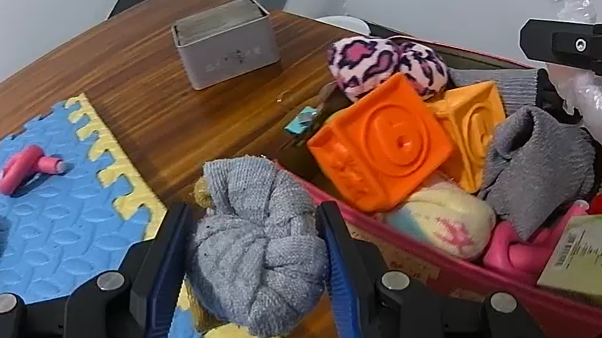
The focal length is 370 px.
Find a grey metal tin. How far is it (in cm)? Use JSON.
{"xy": [226, 49], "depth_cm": 40.3}
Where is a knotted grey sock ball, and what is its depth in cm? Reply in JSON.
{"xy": [260, 244], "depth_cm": 9.4}
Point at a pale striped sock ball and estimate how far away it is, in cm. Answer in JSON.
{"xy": [439, 223], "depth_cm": 15.5}
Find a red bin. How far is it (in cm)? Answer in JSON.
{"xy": [476, 286], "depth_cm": 13.8}
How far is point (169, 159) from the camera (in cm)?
33.6
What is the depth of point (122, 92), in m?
0.467
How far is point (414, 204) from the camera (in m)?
0.169
